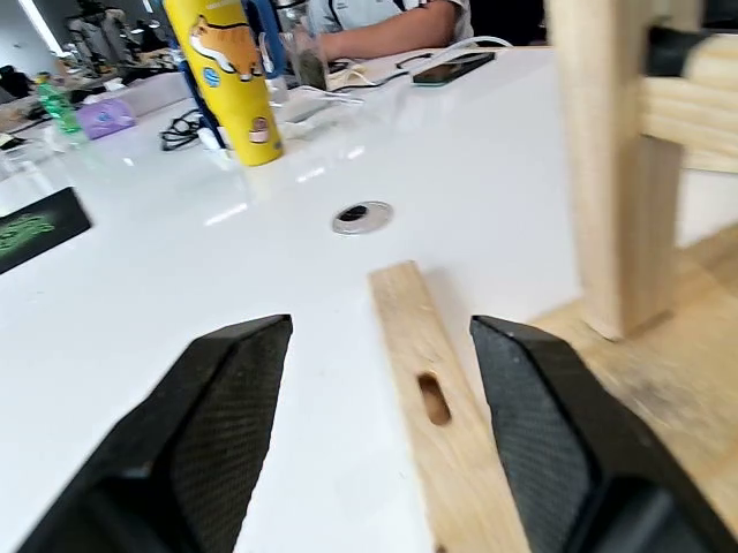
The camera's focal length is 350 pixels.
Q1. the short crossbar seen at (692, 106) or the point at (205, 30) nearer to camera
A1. short crossbar seen at (692, 106)

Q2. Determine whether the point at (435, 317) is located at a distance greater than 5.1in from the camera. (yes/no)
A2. Yes

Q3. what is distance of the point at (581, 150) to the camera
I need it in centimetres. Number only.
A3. 12.0

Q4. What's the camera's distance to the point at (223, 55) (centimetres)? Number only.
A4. 40.5

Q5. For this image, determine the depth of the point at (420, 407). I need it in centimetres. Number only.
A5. 14.8

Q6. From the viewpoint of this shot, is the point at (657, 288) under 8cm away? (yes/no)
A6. No

